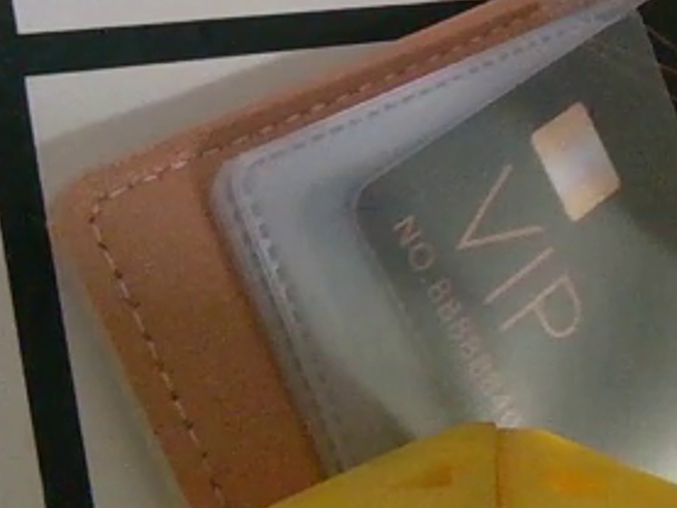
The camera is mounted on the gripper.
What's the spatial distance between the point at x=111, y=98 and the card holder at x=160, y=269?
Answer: 1.7cm.
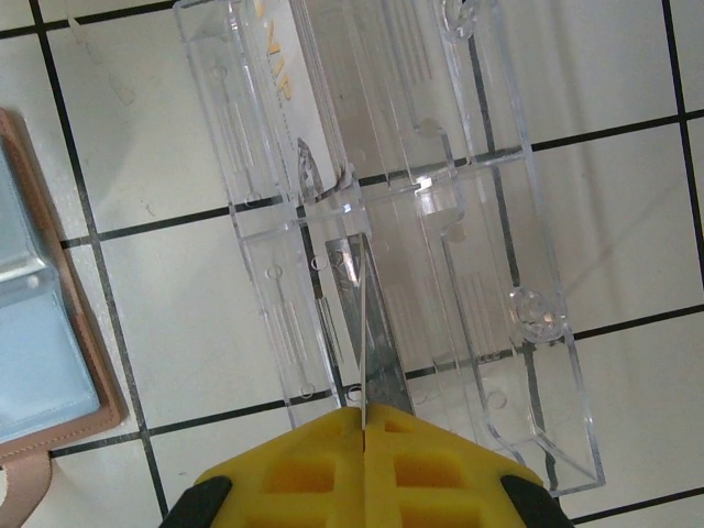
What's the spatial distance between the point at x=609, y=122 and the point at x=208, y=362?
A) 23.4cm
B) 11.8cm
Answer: A) 23.4cm
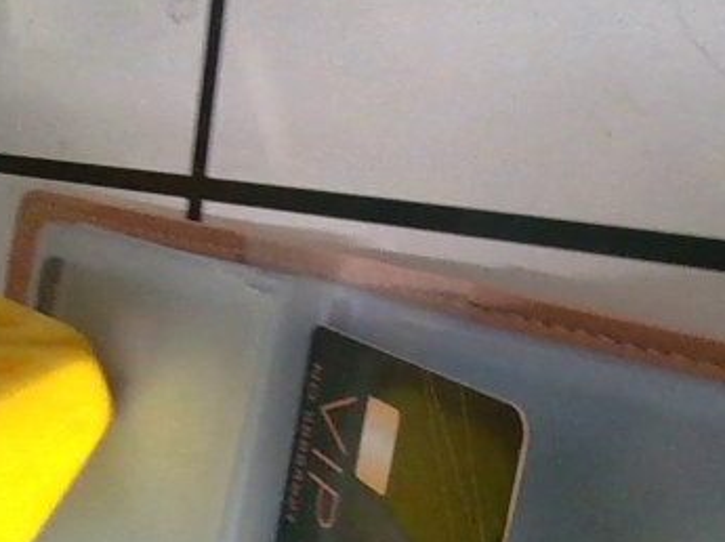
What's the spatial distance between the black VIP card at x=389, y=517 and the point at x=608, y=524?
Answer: 2.7cm.
